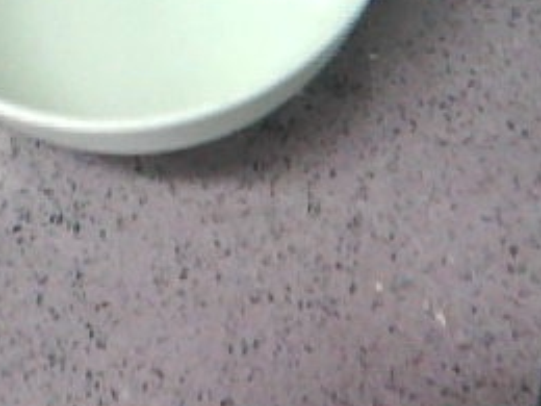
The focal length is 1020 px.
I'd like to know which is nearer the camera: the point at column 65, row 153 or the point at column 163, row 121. The point at column 163, row 121.
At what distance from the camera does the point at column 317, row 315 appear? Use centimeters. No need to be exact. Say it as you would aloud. Twenty-six centimetres.
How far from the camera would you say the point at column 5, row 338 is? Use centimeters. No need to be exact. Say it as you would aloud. Twenty-six centimetres.
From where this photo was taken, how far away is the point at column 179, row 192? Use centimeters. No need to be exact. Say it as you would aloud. Twenty-eight centimetres.
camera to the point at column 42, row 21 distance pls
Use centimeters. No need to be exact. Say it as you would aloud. Twenty-nine centimetres.
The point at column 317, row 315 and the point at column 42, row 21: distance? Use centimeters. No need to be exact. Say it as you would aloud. Eleven centimetres.
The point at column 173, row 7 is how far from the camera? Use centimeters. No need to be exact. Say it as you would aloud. Thirty centimetres.
